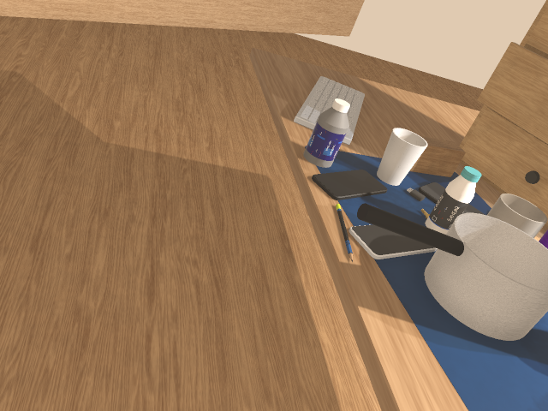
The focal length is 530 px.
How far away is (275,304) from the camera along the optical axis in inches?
74.44

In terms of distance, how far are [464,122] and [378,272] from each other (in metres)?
0.960

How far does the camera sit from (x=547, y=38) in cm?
108.3

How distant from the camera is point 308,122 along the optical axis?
1.125 m

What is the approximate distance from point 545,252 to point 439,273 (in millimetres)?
173

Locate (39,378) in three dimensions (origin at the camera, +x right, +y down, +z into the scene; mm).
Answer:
(-608, 451, 1345)

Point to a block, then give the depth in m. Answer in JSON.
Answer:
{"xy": [438, 157], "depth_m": 1.122}

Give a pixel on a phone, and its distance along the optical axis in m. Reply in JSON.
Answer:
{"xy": [386, 242], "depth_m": 0.829}

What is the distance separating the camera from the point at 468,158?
1237 millimetres

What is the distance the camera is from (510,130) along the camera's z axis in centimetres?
115.6

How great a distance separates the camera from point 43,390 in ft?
4.343

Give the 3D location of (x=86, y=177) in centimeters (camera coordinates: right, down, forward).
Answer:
(-77.0, -11.4, 212.8)

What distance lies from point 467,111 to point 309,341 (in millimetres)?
912

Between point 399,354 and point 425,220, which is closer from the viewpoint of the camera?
point 399,354

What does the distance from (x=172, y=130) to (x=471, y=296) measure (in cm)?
221.2

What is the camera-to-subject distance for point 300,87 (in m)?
1.335

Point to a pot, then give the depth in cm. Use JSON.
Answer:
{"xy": [479, 282], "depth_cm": 70.5}

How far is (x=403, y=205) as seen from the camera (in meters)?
0.975

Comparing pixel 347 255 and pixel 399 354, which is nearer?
pixel 399 354
